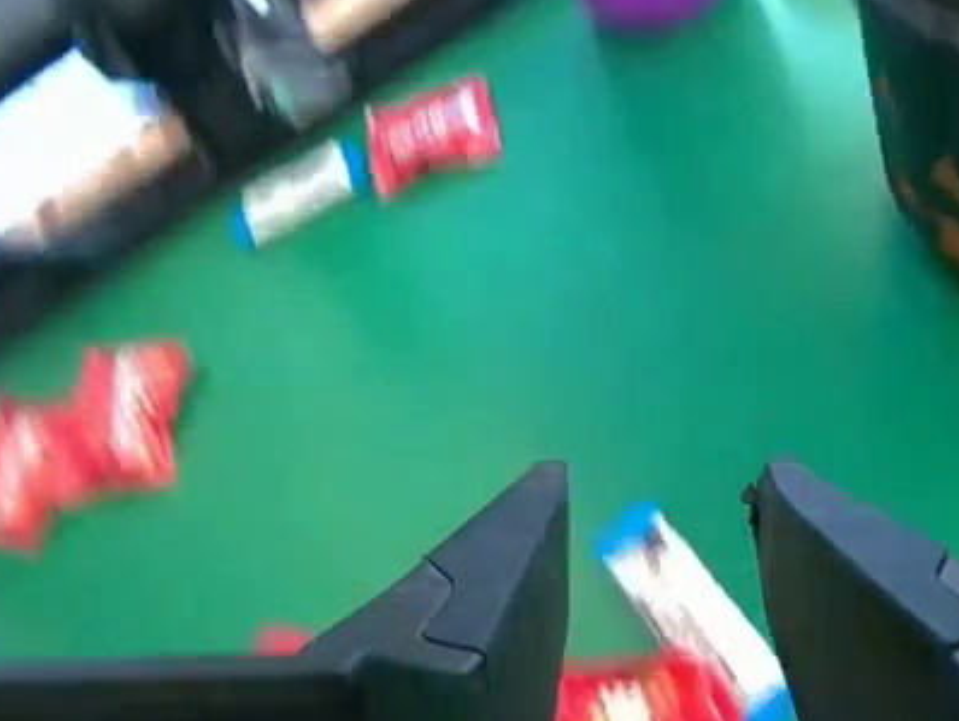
Query: From this photo, how wide is the red packet at x=434, y=131? Measure in cm. No need to be exact. Use a full sentence.
Result: In reality, the red packet at x=434, y=131 is 8 cm wide.
Query: What is the distance between the camera and the red packet at x=434, y=131? Measure in cm. No need to be exact. Use a full sentence.
Result: The red packet at x=434, y=131 has a depth from the camera of 48 cm.
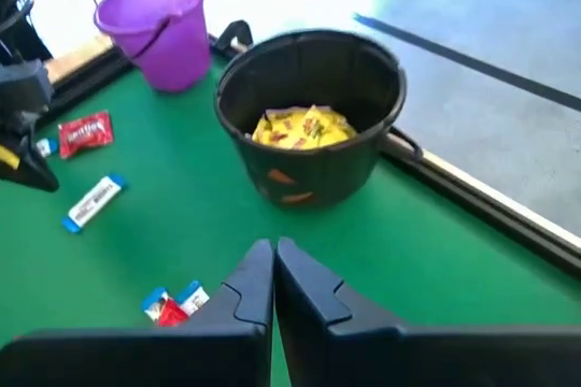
Query: What is the distance between the camera and the red packet at x=87, y=132? Measure in cm. No need to be exact. Use a full sentence.
Result: The red packet at x=87, y=132 has a depth from the camera of 54 cm.
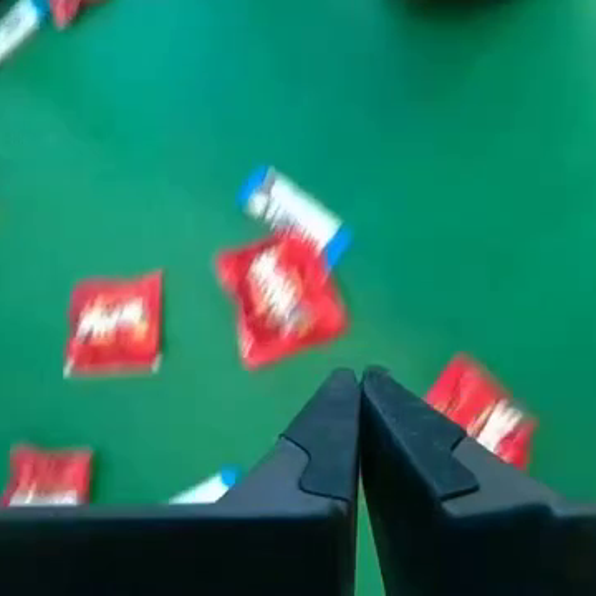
Query: What is the distance between the camera and the red packet at x=277, y=282? Measure in cm. No need to be exact. Use a full sentence.
Result: The red packet at x=277, y=282 has a depth from the camera of 36 cm.
